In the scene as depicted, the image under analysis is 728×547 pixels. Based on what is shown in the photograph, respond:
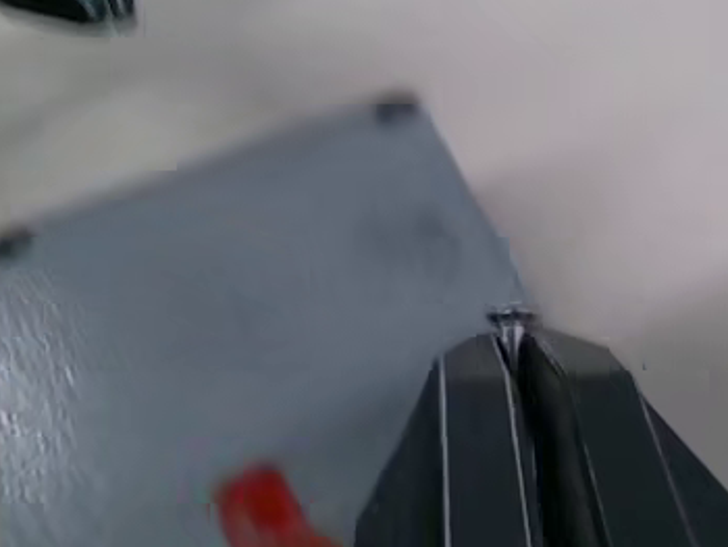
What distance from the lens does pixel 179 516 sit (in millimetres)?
108

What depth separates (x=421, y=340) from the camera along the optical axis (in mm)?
118

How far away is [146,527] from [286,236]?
50 millimetres

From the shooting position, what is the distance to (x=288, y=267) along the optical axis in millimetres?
130

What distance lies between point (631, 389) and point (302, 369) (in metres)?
0.06

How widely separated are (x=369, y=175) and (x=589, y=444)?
82 mm

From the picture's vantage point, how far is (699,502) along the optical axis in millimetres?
62

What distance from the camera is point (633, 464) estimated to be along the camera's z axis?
2.56 inches

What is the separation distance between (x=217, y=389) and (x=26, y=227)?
0.183ft

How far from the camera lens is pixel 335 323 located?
122mm

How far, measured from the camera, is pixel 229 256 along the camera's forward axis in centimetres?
13.4

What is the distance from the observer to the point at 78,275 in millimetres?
138

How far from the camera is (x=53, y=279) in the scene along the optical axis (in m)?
0.14

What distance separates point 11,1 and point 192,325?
8.3 centimetres

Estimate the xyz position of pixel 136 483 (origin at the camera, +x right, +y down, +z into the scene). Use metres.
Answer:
(-0.031, 0.029, 0.112)

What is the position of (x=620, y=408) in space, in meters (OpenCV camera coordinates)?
(0.023, 0.012, 0.071)

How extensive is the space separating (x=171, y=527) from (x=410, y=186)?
2.59 inches

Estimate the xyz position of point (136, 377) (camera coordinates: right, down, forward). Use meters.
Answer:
(-0.033, 0.015, 0.122)
